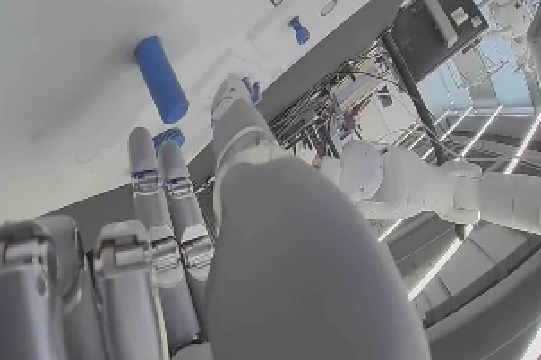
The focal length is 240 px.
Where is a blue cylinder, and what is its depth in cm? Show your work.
Position in the image: (154, 65)
Opposite edges: (143, 41), (179, 119)
Size in the image = sqrt((179 - 143)^2 + (119 - 41)^2) = 86 px
Real size ≈ 4.3 cm
Depth = focal length * real size / size in the image = 240 * 4.3 / 86 = 12.0 cm
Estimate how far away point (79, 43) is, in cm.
9.5
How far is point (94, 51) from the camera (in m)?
0.106
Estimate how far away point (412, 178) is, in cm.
38.1
